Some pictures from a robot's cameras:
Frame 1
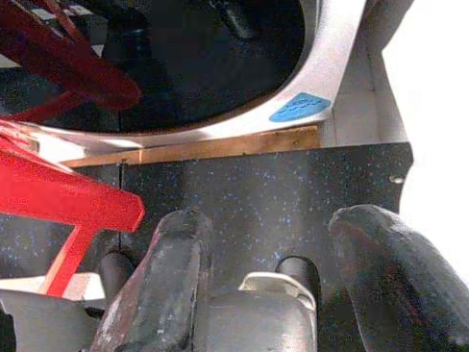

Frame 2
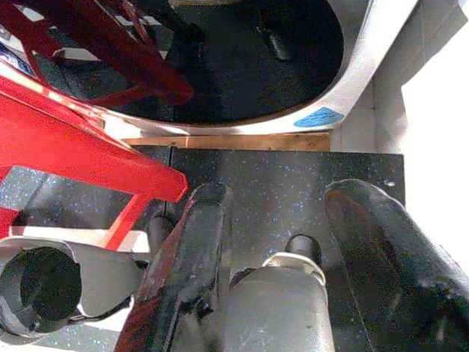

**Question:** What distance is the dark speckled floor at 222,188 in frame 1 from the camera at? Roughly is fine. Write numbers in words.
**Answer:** six hundred fifty-nine millimetres

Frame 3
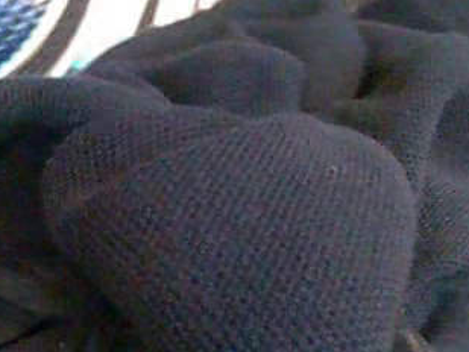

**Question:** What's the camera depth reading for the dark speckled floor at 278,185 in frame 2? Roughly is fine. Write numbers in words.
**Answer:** six hundred thirty millimetres

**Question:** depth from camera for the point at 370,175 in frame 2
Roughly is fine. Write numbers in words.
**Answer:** six hundred millimetres

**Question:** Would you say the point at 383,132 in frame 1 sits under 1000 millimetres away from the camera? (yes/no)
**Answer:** yes

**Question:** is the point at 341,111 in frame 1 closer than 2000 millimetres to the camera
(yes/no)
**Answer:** yes

